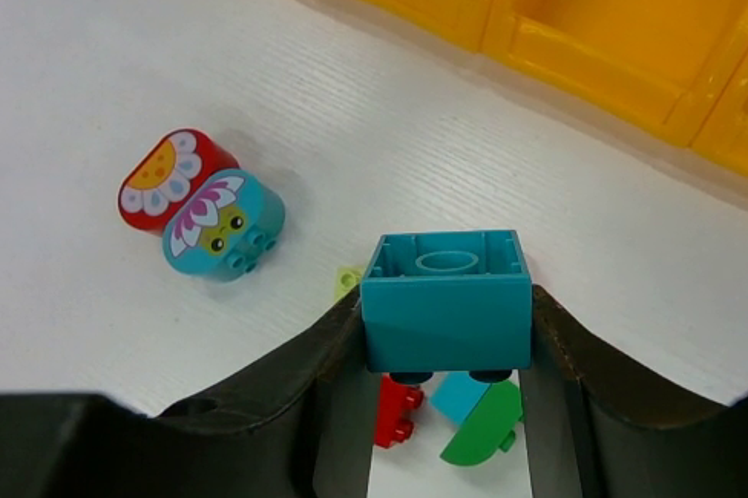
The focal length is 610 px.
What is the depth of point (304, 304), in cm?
33.2
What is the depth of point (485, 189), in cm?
33.6
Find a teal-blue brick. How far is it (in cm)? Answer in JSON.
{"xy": [445, 296], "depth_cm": 11.5}
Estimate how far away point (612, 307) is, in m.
0.31
